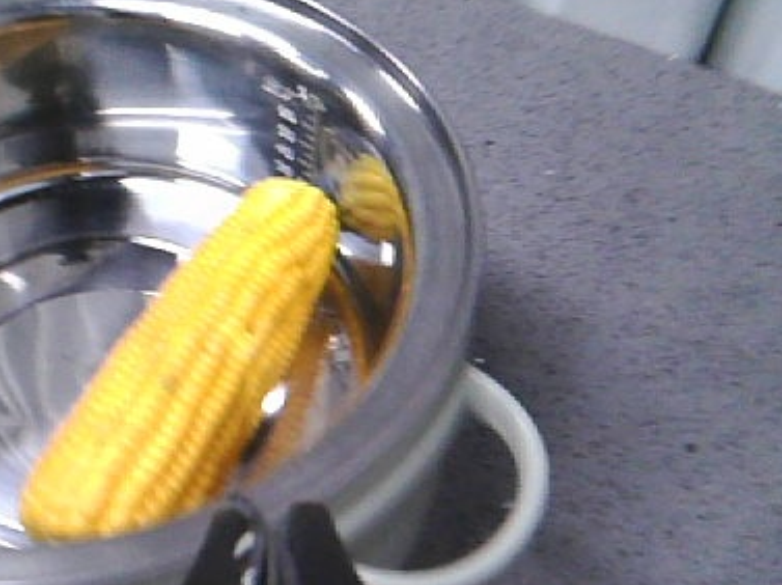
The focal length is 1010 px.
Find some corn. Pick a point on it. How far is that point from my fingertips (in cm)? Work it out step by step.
Where the fingertips would meet: at (271, 579), depth ≈ 11.7 cm
Corn: at (158, 430), depth ≈ 28.8 cm
Ahead = object depth − fingertip depth = 28.8 − 11.7 = 17.1 cm
Right of the fingertips ≈ -3.1 cm
Down from the fingertips ≈ 0.4 cm
Distance = √(ahead² + right² + down²) = √(17.1² + (-3.1)² + 0.4²) = 17.4 cm
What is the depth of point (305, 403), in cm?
33.2
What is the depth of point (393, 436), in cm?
24.4
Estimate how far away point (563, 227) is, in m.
0.469
